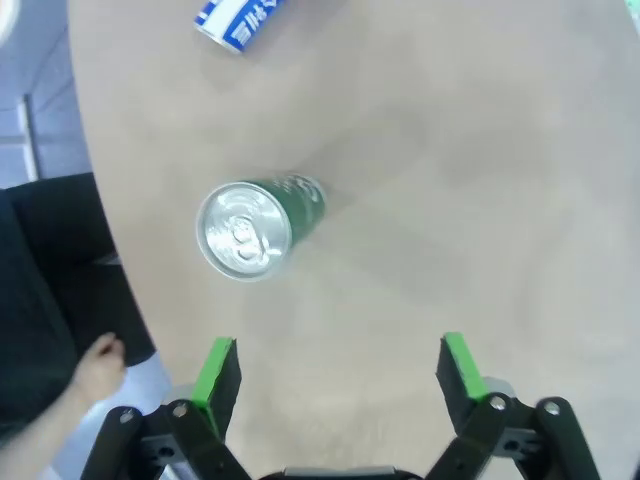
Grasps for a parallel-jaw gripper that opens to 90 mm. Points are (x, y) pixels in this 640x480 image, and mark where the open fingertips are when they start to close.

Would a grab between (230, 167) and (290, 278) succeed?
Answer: Yes

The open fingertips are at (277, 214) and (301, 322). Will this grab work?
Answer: No

